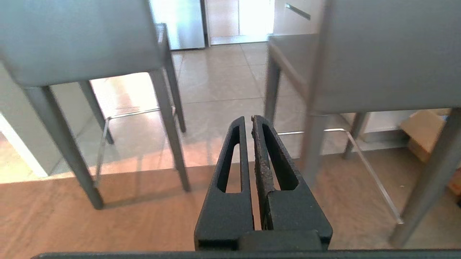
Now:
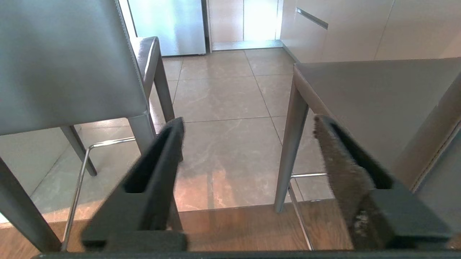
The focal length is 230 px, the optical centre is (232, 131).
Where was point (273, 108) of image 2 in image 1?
[264, 90]
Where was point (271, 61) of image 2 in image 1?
[265, 53]
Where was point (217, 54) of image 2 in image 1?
[215, 47]
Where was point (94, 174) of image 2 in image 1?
[111, 142]
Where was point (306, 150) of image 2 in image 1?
[291, 121]
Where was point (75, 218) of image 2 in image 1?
[101, 173]
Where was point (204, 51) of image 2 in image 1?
[203, 46]
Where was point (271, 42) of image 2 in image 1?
[265, 37]
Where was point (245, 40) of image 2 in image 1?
[240, 34]
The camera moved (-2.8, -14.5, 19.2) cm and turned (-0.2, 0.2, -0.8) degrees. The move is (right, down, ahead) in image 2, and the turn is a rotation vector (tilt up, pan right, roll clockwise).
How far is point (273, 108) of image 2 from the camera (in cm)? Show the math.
In image 1: (264, 90)
Lens distortion: small
Corrected for the turn = (264, 90) rotated by (0.2, -0.2, 0.8) degrees = (264, 90)
Parallax in y = 90 − 108 = -18 px
Pixels from centre = 90 − 131 = -41 px
Depth = (focal length × move down − pixels from centre × move ahead) / parallax = (230 × (-14.5) − (-41) × 19.2) / (-18) = (-3335 − (-787.2)) / (-18) = -2547.8 / (-18) = 141.5 cm
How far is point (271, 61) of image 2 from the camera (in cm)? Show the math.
In image 1: (265, 53)
Lens distortion: small
Corrected for the turn = (265, 53) rotated by (0.2, -0.2, 0.8) degrees = (265, 53)
Parallax in y = 53 − 61 = -8 px, too small to triangulate
Estimated depth ≈ 199.8 cm
